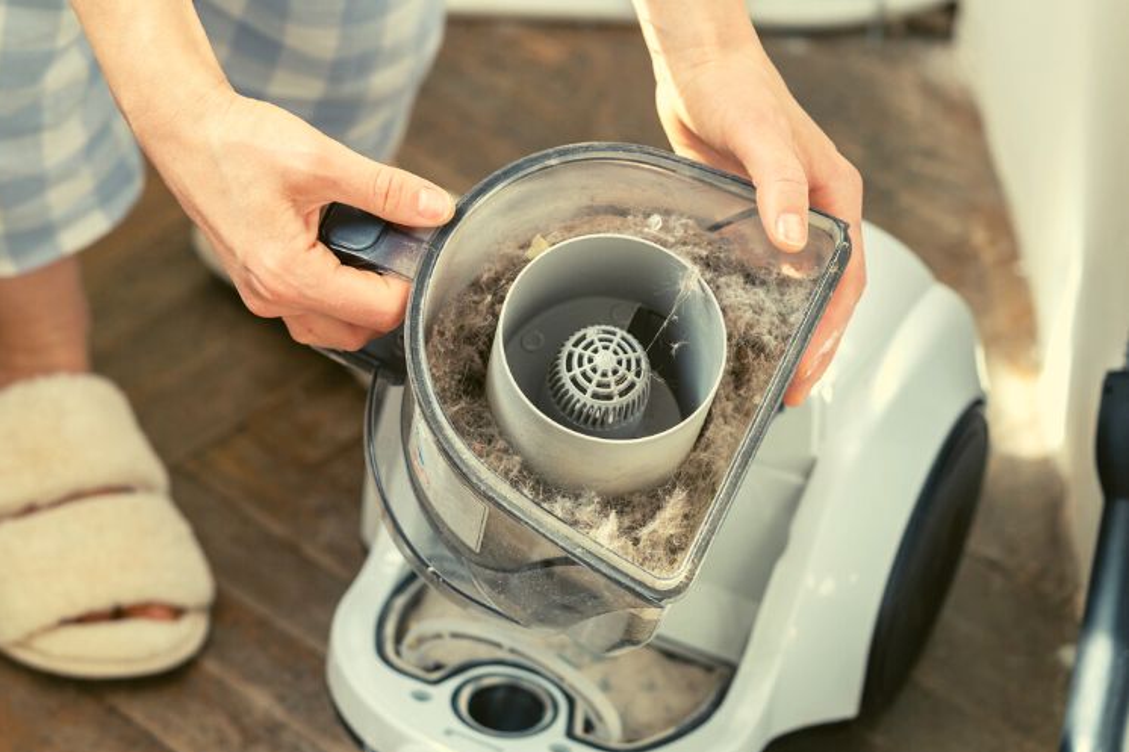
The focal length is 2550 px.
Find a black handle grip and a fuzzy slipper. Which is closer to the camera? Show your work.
Black handle grip: at (373, 256), depth ~ 112.4 cm
Fuzzy slipper: at (47, 522), depth ~ 144.0 cm
Depths: 112.4 < 144.0
Answer: black handle grip
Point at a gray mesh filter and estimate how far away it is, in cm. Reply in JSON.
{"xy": [600, 380], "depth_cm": 111.1}
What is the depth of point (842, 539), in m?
1.302
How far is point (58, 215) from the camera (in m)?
1.427
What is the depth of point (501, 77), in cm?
191.7
